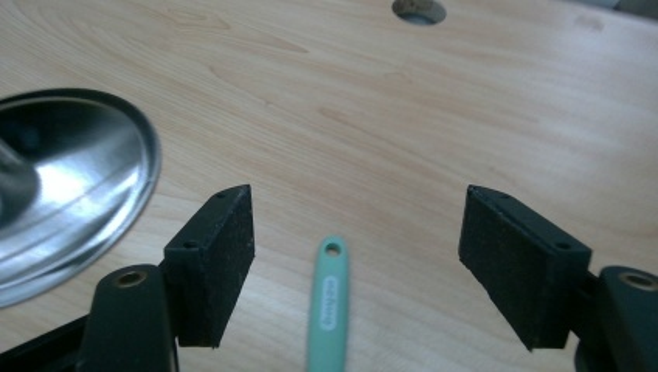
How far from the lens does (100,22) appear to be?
0.272 metres

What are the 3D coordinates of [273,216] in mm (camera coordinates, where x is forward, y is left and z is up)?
(186, 30, -16)

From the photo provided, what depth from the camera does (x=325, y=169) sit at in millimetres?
204

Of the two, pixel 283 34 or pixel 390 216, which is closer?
pixel 390 216

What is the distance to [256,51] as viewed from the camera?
0.260 meters

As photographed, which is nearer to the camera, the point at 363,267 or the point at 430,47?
the point at 363,267

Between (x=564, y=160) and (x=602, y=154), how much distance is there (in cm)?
2.9

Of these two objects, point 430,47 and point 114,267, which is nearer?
point 114,267

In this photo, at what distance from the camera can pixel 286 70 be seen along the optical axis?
0.820 feet

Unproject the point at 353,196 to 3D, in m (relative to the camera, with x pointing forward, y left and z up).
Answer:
(0.195, -0.015, -0.005)

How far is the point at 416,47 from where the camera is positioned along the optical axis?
27.2cm

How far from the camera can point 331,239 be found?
17.3 centimetres

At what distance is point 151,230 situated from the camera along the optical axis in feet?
0.585

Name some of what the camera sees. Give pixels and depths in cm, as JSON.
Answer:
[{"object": "green handle", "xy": [331, 299], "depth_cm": 15.3}]

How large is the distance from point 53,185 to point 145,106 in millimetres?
72

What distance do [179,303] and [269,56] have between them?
0.740 ft

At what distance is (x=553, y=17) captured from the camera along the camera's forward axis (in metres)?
0.305

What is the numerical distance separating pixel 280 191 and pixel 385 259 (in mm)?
70
